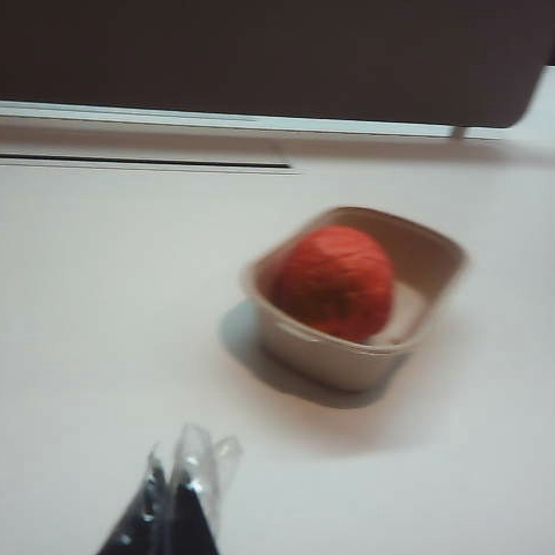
Input: How far is the orange at (335, 281) from my fingertips? Roughly is fine.
Output: around 23 centimeters
Input: how far is the lunchbox at (441, 248) in front of gripper along the direction its pointing
Roughly is fine.
Output: around 30 centimeters
Input: what sideways move puts the gripper in line with the lunchbox at (441, 248)? Roughly is fine.
Output: right 18 centimeters
